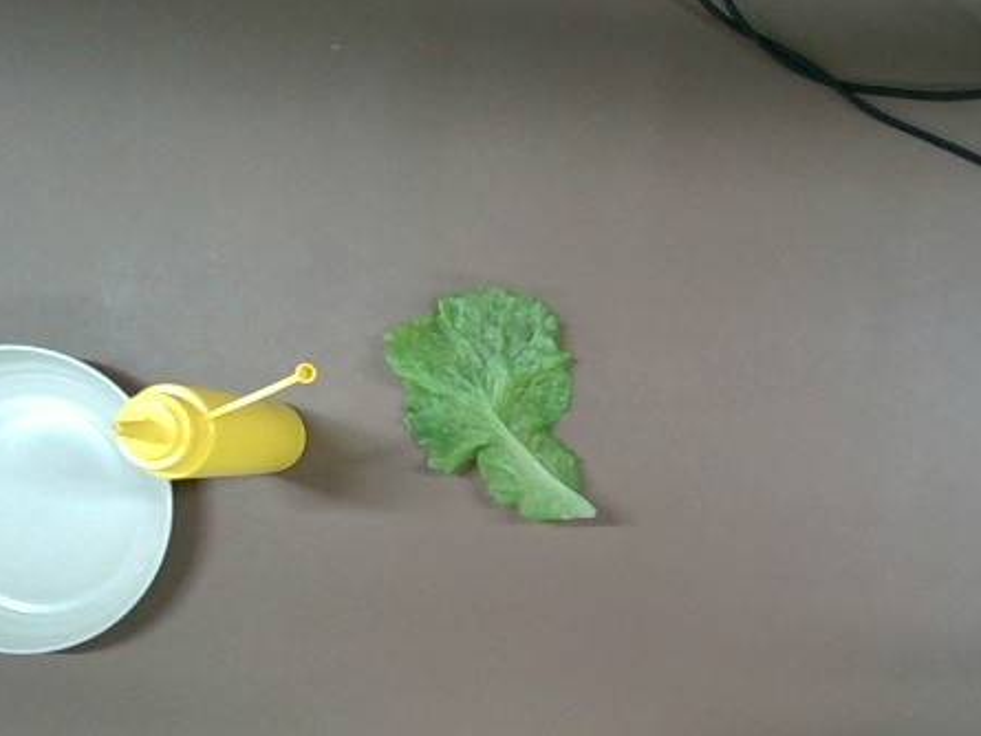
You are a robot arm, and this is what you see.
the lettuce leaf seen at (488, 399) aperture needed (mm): 107
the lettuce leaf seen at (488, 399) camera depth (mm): 541
